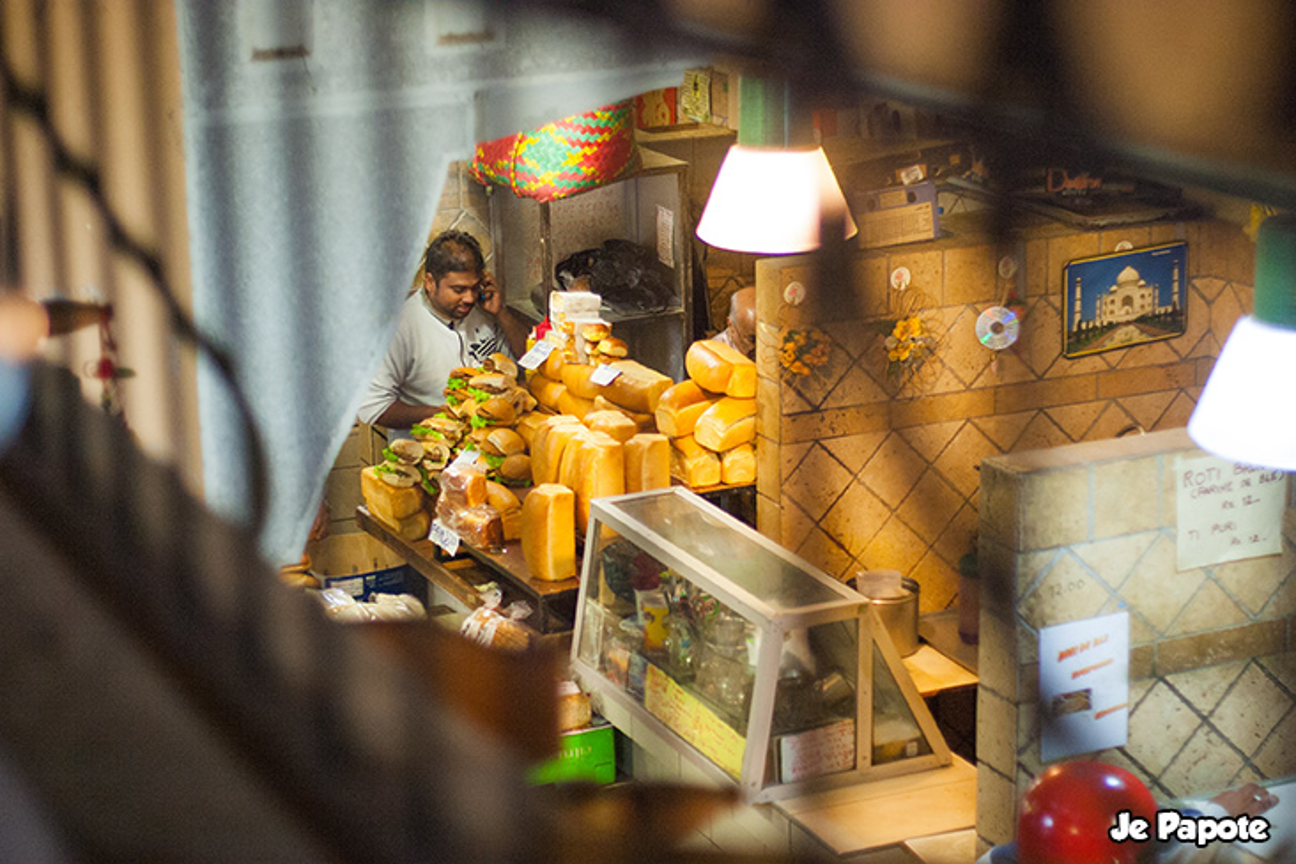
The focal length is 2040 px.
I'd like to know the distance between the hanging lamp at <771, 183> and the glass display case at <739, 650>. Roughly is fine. 1.1 meters
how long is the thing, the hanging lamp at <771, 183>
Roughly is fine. 0.3 meters
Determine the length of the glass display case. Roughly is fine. 0.9 meters
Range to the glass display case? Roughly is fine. 4.5 meters
